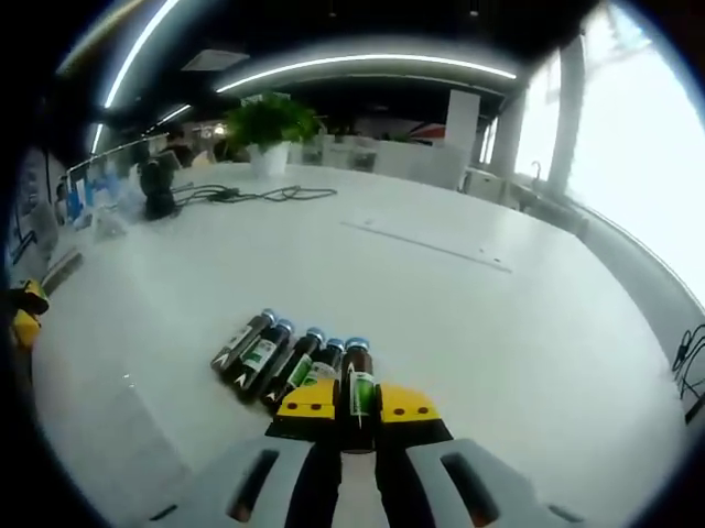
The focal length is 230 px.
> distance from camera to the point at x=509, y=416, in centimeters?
12.7 cm
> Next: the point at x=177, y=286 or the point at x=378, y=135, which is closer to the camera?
the point at x=177, y=286
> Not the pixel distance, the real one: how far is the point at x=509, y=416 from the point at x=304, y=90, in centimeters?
618.7 cm
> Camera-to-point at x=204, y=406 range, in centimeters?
11.2 cm
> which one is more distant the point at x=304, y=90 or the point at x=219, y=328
the point at x=304, y=90
